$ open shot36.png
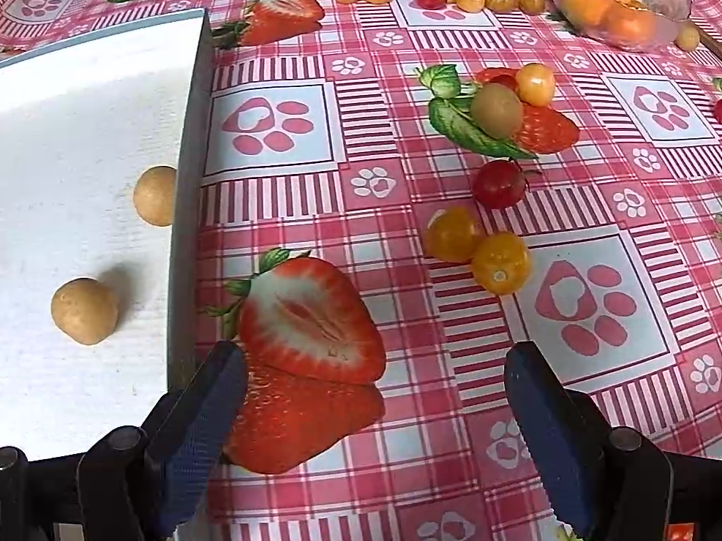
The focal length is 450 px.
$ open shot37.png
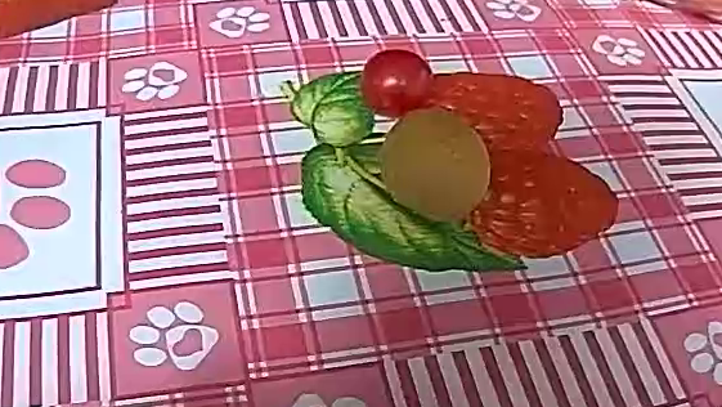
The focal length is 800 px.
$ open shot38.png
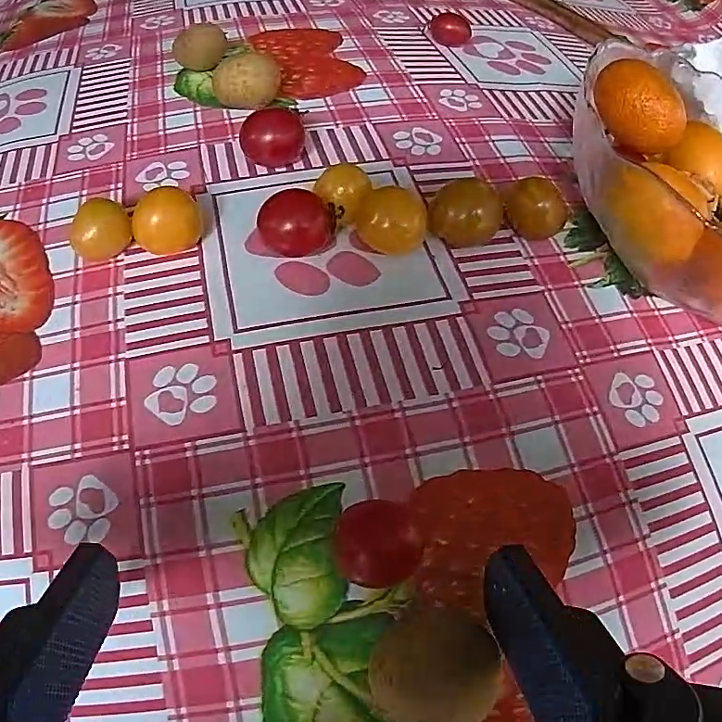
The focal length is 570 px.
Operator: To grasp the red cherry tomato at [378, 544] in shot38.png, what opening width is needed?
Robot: The red cherry tomato at [378, 544] in shot38.png is approximately 1.9 centimeters in width.
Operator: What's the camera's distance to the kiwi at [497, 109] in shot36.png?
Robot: The camera depth at the kiwi at [497, 109] in shot36.png is 20.7 centimeters.
